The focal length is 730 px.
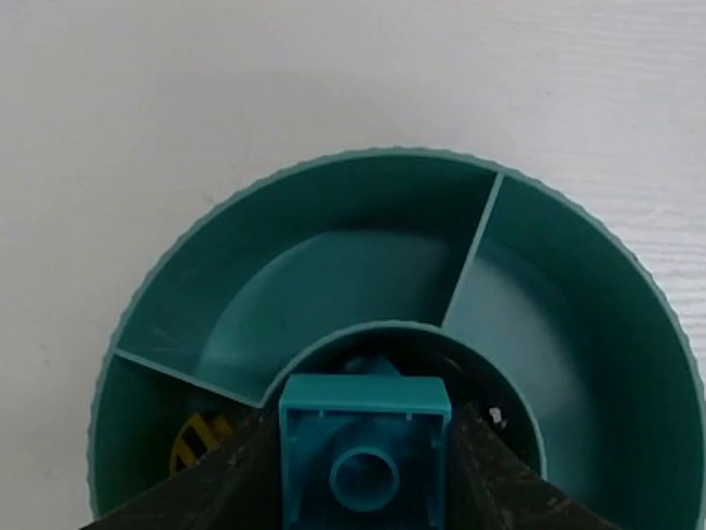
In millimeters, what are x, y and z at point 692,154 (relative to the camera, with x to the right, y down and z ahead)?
(128, -42, 270)

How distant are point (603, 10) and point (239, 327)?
182mm

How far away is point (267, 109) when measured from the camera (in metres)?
0.28

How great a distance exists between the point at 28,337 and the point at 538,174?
20.1cm

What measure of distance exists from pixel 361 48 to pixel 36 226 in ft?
0.46

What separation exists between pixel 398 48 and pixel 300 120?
46 mm

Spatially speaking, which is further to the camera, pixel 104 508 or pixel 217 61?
pixel 217 61

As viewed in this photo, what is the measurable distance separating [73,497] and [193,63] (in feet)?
0.56

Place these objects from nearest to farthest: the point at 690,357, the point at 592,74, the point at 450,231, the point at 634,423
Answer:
the point at 690,357, the point at 634,423, the point at 450,231, the point at 592,74

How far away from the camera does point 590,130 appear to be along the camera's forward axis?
10.79 inches

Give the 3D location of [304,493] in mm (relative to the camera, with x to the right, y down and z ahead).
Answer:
(-9, 44, 135)

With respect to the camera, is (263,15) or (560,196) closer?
(560,196)

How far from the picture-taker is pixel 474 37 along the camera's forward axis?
28.2cm

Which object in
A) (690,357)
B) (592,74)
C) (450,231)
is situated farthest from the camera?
(592,74)

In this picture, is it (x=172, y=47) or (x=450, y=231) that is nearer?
(x=450, y=231)

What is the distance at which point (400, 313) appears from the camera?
241mm

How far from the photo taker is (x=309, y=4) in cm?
28.8

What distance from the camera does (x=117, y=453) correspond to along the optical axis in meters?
0.18

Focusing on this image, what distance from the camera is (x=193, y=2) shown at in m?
0.29

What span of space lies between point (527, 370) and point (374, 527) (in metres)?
0.12

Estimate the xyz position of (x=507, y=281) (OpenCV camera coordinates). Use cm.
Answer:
(5.2, 0.6, 24.1)

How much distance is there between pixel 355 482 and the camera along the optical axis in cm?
13.3

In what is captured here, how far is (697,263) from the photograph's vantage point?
0.866ft
